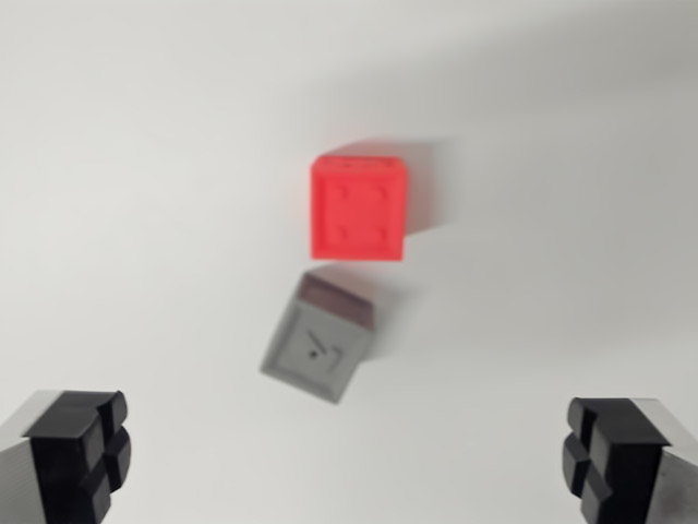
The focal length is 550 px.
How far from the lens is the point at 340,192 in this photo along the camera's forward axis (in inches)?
12.17

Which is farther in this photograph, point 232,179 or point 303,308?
point 232,179

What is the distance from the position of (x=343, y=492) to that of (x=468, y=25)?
34.2cm

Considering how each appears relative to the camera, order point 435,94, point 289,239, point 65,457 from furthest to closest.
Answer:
point 289,239 > point 435,94 > point 65,457

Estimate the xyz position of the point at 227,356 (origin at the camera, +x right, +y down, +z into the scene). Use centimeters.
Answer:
(-9.3, 6.6, 39.7)

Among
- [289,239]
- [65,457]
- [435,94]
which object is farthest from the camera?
[289,239]

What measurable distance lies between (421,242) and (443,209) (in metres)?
0.027

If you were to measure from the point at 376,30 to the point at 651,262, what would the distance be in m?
0.236

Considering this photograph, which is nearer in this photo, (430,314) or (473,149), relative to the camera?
(473,149)

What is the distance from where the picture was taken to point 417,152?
13.91 inches

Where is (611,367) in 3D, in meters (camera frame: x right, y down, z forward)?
(0.181, 0.074, 0.396)

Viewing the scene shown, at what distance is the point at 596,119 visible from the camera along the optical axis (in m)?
0.347

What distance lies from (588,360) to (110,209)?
0.345 m

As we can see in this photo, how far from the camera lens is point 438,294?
1.251 feet

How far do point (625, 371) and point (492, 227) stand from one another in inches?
5.74

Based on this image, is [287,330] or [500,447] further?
[500,447]

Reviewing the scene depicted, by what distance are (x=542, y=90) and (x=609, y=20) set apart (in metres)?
0.053

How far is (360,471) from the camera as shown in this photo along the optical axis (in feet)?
1.388

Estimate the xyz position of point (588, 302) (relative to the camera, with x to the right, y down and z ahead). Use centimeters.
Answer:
(15.9, 2.7, 38.2)

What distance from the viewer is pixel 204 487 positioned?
429mm

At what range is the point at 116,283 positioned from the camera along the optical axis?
382 mm

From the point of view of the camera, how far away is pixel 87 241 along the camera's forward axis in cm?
37.4

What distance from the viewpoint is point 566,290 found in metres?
0.380
